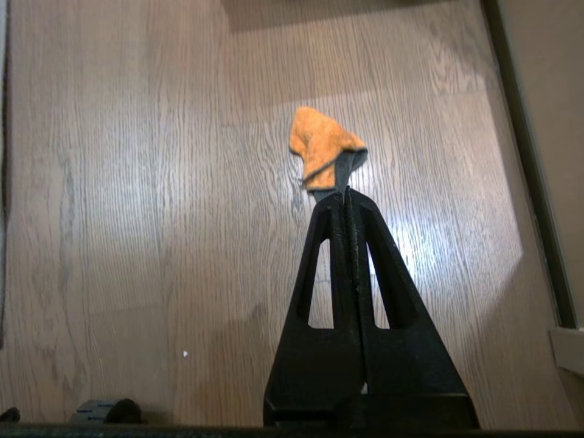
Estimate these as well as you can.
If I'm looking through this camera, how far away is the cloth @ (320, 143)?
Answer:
Approximately 25.2 inches.
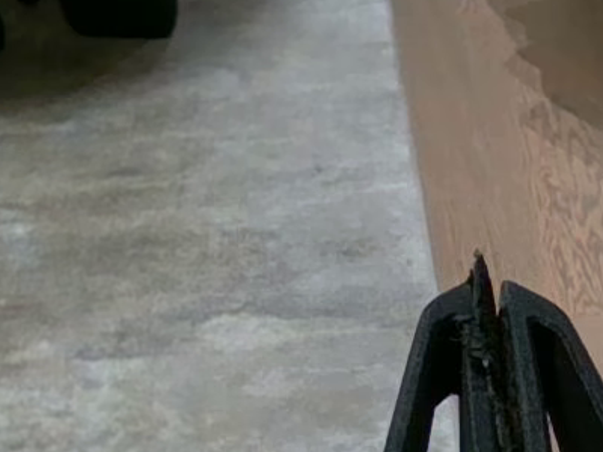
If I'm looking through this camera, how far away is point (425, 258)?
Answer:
Approximately 65.1 inches.
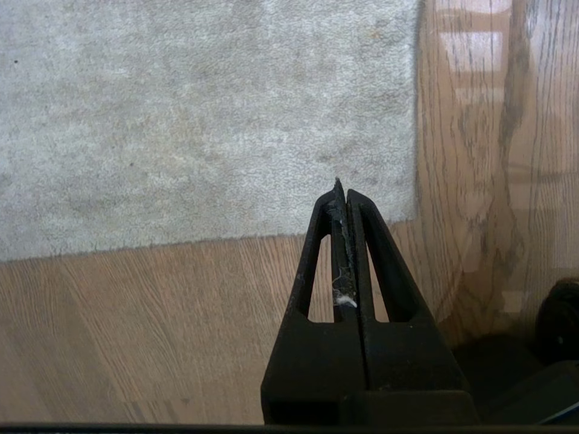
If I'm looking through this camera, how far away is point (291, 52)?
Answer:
Approximately 16.3 inches.
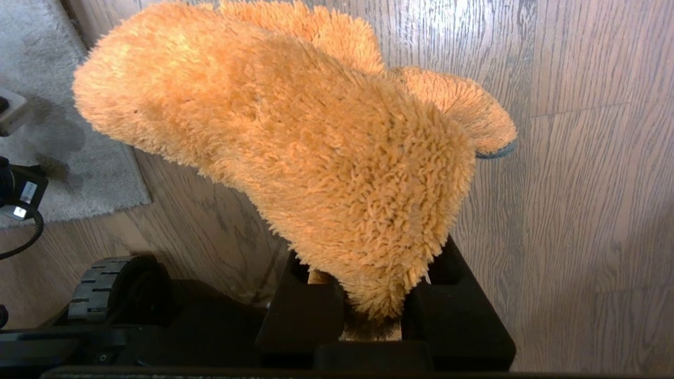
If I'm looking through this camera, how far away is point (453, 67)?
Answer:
Approximately 16.4 inches.
